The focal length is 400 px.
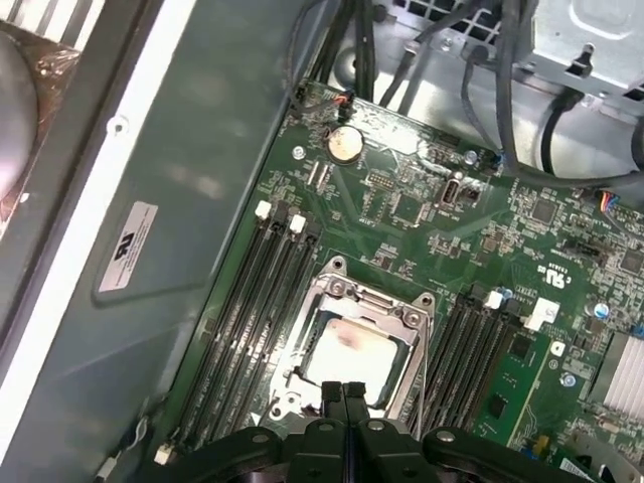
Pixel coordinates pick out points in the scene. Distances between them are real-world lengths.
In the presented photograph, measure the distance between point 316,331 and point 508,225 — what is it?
12.8 cm

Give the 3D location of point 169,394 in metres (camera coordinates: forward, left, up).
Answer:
(0.235, 0.089, -0.088)

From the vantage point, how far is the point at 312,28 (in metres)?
0.23

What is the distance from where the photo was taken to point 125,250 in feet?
0.41

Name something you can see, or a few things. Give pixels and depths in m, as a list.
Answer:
- cpu cover (374,300): 0.227 m
- round coin battery (342,144): 0.230 m

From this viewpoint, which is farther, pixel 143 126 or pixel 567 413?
pixel 567 413

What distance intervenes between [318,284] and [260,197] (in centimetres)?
6.2

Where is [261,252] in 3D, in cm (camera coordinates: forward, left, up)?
(23.5, 3.4, -0.4)

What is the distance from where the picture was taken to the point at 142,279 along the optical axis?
0.15 metres

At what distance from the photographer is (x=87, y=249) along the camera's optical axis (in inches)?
3.47

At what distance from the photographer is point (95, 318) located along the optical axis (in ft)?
0.41

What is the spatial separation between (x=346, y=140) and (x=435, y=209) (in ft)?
0.21

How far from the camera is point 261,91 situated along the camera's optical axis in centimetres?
19.0

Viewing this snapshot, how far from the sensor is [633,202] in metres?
0.24

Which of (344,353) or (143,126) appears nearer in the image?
(143,126)

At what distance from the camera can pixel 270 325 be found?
233 millimetres

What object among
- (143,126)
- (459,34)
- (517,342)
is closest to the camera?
(143,126)

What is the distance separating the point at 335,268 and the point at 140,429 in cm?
13.8
